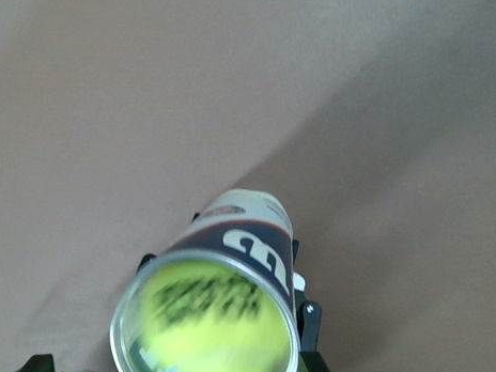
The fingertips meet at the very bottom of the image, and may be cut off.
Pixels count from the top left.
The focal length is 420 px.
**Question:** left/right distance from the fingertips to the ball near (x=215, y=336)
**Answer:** right 15 millimetres

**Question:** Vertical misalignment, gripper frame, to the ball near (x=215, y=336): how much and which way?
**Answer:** up 15 millimetres

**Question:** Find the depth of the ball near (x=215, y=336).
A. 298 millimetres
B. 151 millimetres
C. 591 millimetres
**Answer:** B

